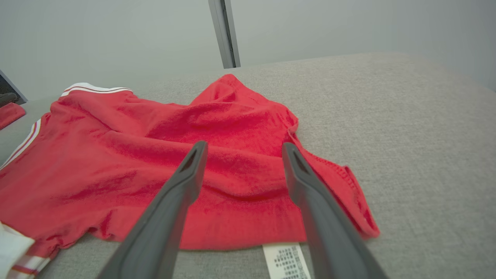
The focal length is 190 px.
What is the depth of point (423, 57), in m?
0.32
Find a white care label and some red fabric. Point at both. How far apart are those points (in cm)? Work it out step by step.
White care label: at (286, 264), depth ≈ 12.2 cm
Red fabric: at (81, 182), depth ≈ 16.7 cm
Offset in the image plane ≈ 18.1 cm
Depth offset = 16.7 − 12.2 = 4.5 cm
Total distance = √(offset in the image plane² + depth offset²) = √(18.1² + 4.5²) = 18.7 cm
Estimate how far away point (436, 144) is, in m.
0.17
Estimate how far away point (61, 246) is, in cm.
14.6
